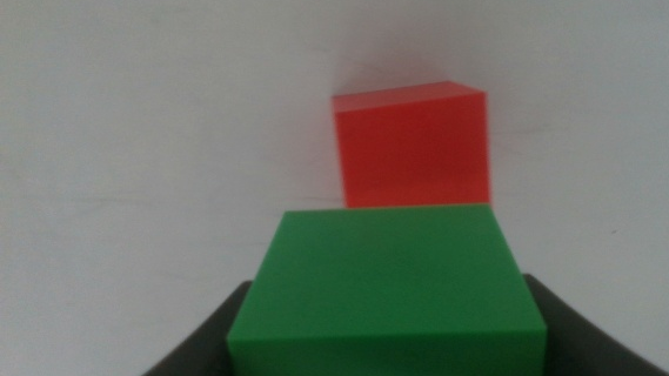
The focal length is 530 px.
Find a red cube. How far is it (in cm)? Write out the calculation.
Location: (414, 146)
Endpoints: (338, 147), (488, 141)
Apparent span = √((488 - 338)² + (147 - 141)²) = 150 px
Real span ≈ 4.9 cm
Distance from the camera = focal length × real span / apparent span = 530 × 4.9 / 150 = 17.3 cm
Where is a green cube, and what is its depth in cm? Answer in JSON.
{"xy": [388, 302], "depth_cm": 9.7}
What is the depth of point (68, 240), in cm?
21.8
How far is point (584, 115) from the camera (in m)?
0.226
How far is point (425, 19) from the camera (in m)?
0.209
